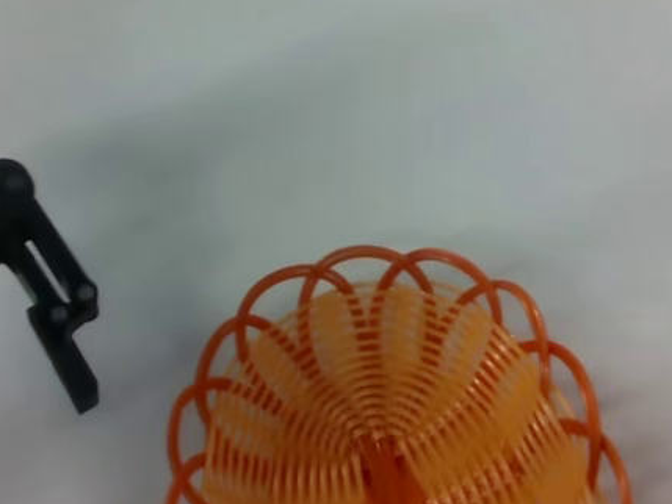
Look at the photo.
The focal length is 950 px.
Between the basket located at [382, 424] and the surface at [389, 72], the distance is 18.6 centimeters.
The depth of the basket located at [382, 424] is 30.7 centimeters.
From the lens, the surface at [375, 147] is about 40.3 centimeters away.
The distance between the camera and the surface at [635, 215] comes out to 35.0 centimeters.
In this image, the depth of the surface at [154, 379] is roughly 35.4 centimeters.
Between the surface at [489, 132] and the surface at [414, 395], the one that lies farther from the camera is the surface at [489, 132].
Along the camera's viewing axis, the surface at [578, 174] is 36.8 centimeters out.
